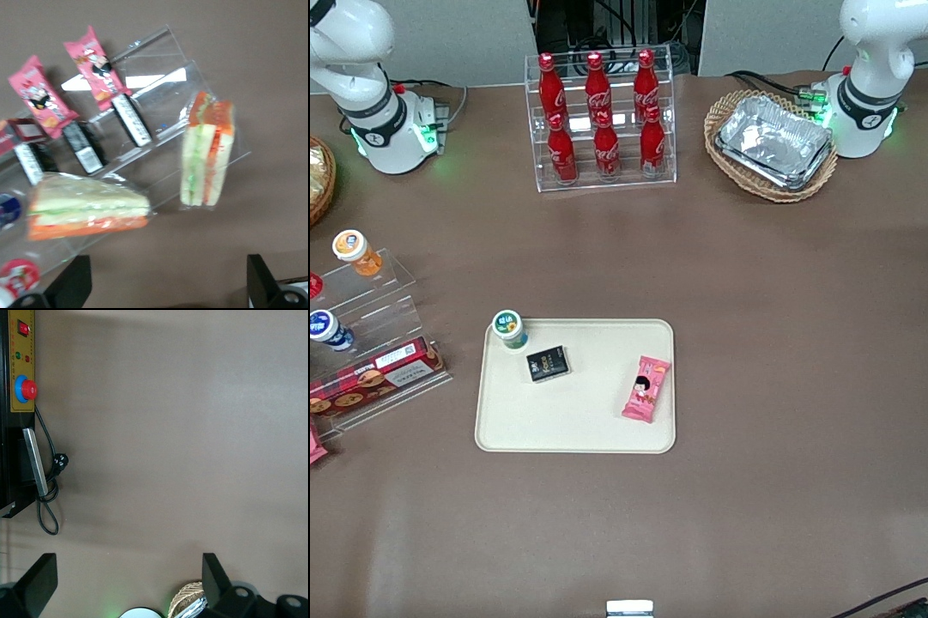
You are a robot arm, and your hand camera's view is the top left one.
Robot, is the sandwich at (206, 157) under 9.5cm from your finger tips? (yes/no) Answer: no
